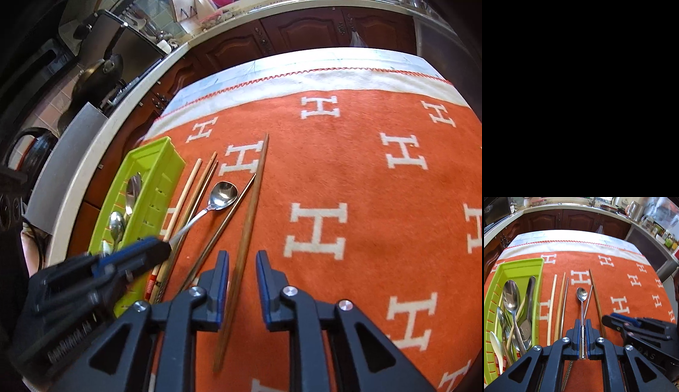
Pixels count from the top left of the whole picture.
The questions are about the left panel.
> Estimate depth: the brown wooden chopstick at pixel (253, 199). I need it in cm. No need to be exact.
17
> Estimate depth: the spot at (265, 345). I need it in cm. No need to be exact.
11
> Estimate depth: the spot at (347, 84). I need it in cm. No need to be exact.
18
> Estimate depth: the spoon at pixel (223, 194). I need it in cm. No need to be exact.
18
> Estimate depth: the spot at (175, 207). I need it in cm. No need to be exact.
21
